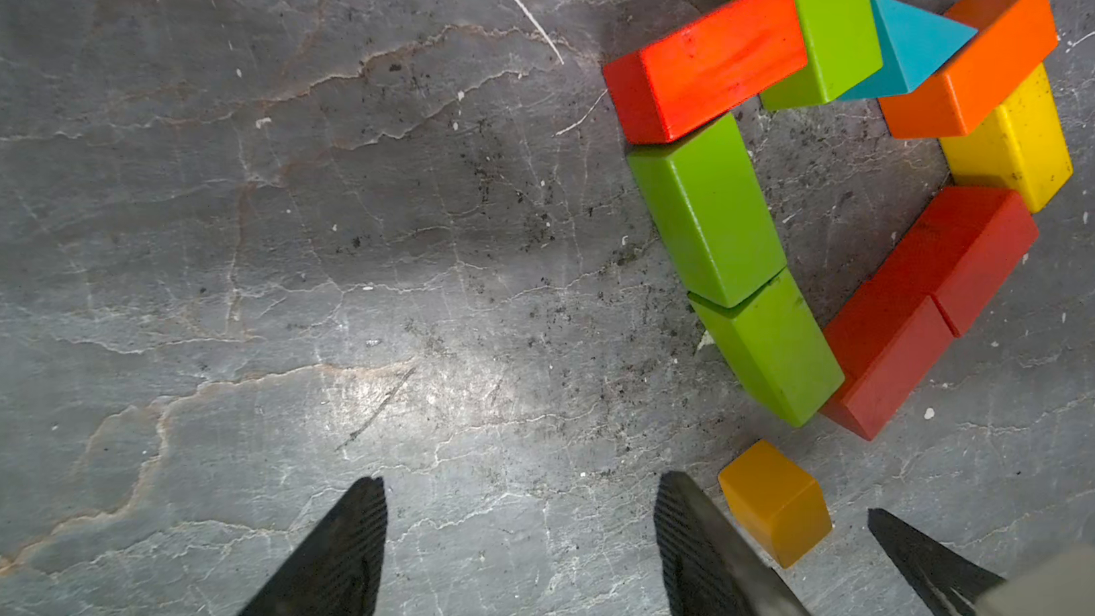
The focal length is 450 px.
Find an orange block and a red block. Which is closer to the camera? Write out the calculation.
Orange block: pixel (959, 96), depth ≈ 17.7 cm
Red block: pixel (726, 57), depth ≈ 14.6 cm
Depths: 14.6 < 17.7
Closer: red block
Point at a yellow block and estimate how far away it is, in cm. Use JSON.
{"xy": [771, 491], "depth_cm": 19.6}
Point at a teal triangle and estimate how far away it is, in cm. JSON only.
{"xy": [922, 37], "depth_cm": 16.8}
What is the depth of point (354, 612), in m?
0.085
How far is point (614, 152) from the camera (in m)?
0.174
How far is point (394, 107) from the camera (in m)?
0.150
